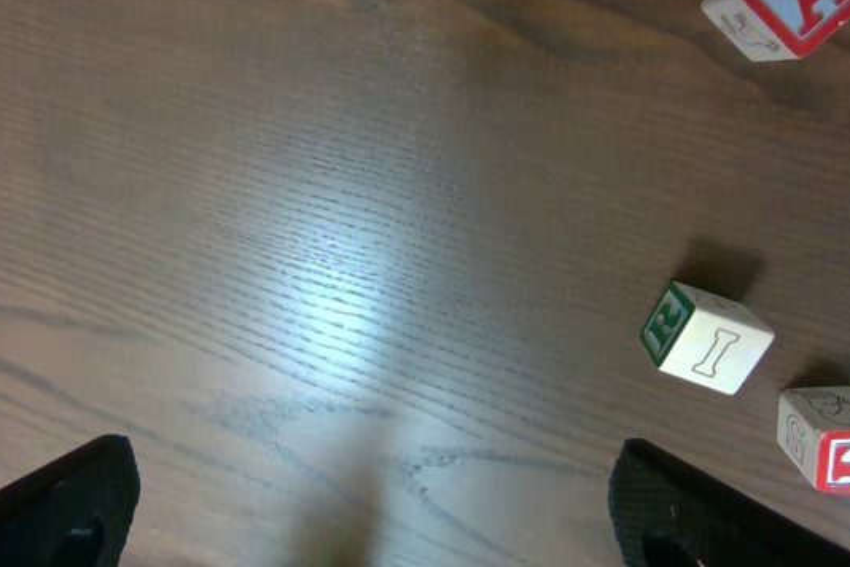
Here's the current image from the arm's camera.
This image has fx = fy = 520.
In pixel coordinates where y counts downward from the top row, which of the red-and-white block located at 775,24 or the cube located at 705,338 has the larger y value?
the cube
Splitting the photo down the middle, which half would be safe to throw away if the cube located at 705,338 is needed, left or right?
left
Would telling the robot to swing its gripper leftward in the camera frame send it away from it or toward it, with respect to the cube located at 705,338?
away from it
